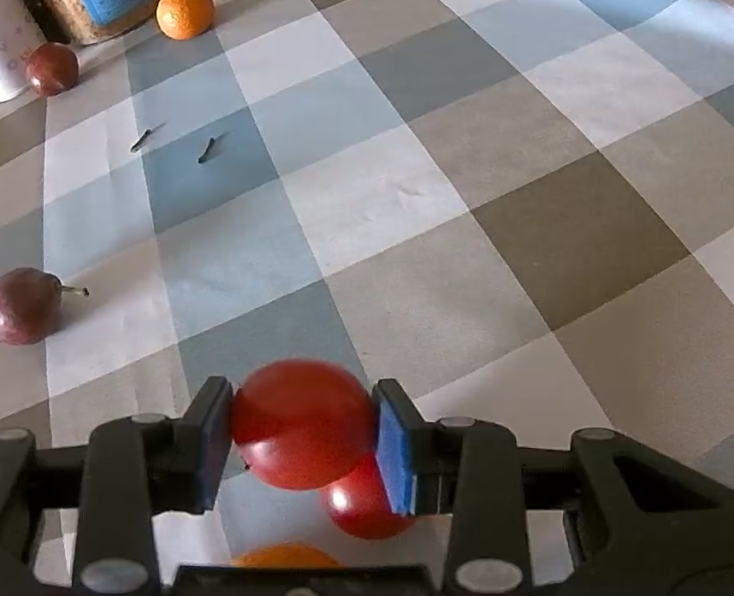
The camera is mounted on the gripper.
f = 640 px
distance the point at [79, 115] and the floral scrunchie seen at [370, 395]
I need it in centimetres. not in frame
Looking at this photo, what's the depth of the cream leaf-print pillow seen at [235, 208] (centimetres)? cream leaf-print pillow not found
Where in the image do you see a red tomato, and how far from the camera (in centimetres)? [303, 421], 13 cm
Locate a small orange with one point. [185, 11]
